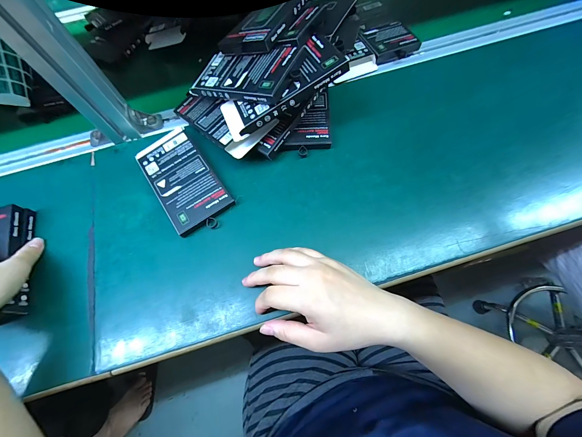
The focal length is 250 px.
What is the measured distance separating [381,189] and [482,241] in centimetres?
12.6

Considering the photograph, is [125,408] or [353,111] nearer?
[353,111]

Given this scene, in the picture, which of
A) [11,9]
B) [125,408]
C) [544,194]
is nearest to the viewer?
[11,9]

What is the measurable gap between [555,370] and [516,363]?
0.05 m

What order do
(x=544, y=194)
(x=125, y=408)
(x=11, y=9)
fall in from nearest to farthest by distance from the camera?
1. (x=11, y=9)
2. (x=544, y=194)
3. (x=125, y=408)

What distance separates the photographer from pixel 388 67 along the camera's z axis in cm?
40.6

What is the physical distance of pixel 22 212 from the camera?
1.050 ft

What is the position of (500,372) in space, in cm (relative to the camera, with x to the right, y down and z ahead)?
(19.6, 14.4, 23.8)

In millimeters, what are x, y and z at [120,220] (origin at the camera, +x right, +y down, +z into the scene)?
(-220, 3, 327)

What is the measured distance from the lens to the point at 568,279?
510mm

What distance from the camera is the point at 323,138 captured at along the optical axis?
1.123ft

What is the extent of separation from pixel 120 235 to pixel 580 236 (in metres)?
0.79

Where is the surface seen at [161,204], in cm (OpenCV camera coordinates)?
(-16.2, -1.7, 31.8)

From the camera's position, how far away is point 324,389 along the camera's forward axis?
378 millimetres

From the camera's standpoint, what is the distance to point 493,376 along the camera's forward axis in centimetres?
23.8

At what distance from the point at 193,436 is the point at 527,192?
1.08 meters

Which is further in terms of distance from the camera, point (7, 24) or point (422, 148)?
point (422, 148)

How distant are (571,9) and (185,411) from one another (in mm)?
1338

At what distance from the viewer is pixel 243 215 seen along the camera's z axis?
0.32 m

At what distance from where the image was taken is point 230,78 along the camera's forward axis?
0.31 m

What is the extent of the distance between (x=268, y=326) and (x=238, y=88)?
269 millimetres

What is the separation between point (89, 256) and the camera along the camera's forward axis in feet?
1.02

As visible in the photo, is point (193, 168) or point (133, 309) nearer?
point (133, 309)
